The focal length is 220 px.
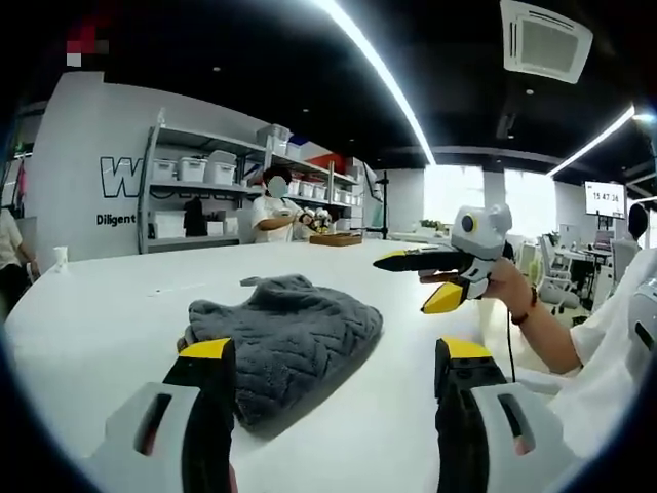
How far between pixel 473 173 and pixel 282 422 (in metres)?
6.204

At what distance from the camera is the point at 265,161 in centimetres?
246.2

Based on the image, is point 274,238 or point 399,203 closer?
point 274,238

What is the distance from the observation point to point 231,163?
2122 mm

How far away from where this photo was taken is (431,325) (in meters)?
0.325

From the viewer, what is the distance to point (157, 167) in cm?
150.5

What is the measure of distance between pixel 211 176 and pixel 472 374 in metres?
2.434

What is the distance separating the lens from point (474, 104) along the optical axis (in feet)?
7.572

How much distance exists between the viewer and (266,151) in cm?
245.8

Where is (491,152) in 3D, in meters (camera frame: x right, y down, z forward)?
(3.755, -2.191, 3.760)

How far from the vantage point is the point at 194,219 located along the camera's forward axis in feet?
6.897

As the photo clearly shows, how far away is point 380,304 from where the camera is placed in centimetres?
42.3

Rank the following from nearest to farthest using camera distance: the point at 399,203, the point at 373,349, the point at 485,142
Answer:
the point at 373,349
the point at 485,142
the point at 399,203

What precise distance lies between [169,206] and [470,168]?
6.371 metres

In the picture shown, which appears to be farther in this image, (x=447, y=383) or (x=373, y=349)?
(x=373, y=349)

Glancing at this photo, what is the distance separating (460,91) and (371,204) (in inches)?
144.50

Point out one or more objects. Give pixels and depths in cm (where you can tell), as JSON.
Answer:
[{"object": "grey towel", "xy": [277, 344], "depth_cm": 17.9}, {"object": "white table", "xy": [103, 318]}]

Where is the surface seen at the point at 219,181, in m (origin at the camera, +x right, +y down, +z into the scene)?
(-1.195, -0.678, 2.010)
